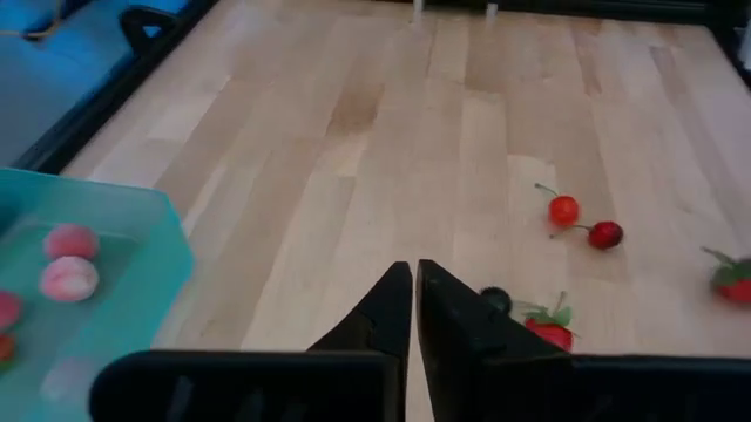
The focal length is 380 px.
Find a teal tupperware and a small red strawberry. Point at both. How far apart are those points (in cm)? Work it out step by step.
Teal tupperware: pixel (132, 230), depth ≈ 31.4 cm
Small red strawberry: pixel (731, 277), depth ≈ 27.7 cm
Difference across the image ≈ 46.6 cm
Depth difference = 31.4 - 27.7 = 3.7 cm
Straight-line distance = sqrt(difference across the image^2 + depth difference^2) = sqrt(46.6^2 + 3.7^2) = 46.7 cm
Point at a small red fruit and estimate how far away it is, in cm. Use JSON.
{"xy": [565, 205], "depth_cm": 32.0}
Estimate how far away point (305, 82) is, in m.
0.46
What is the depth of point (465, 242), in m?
0.32
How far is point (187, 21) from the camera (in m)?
0.53
